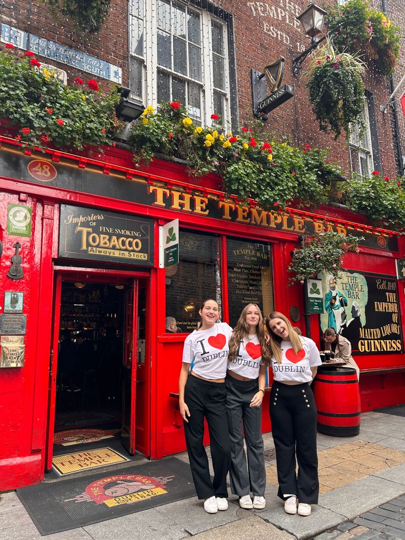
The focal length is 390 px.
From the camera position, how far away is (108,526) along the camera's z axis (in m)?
3.44

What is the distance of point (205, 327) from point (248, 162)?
3.38m

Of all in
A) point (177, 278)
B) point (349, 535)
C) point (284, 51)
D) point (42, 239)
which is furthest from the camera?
point (284, 51)

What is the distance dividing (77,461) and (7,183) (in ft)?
12.0

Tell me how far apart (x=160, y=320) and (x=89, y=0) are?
4963mm

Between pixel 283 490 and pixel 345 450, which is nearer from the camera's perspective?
pixel 283 490

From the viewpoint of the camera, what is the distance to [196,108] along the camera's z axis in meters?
7.79

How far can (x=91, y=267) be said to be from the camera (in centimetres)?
535

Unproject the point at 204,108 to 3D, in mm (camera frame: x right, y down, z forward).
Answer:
(38, -3214, 7848)

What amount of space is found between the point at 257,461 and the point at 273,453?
197cm

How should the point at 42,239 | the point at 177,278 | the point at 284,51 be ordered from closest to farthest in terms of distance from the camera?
the point at 42,239
the point at 177,278
the point at 284,51

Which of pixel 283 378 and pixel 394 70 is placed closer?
pixel 283 378

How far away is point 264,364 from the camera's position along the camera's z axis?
3.91 metres

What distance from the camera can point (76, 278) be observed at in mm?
5508

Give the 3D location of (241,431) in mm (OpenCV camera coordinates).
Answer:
(380, 1579, 3855)

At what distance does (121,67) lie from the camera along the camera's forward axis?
6.71 metres

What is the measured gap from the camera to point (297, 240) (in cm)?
765

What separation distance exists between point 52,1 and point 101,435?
671cm

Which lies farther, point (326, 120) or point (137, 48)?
point (326, 120)

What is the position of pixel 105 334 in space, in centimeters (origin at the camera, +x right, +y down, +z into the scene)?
(-236, 157, 962)

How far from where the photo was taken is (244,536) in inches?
127

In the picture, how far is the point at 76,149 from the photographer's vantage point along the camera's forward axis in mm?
5238

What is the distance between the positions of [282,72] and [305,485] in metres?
7.42
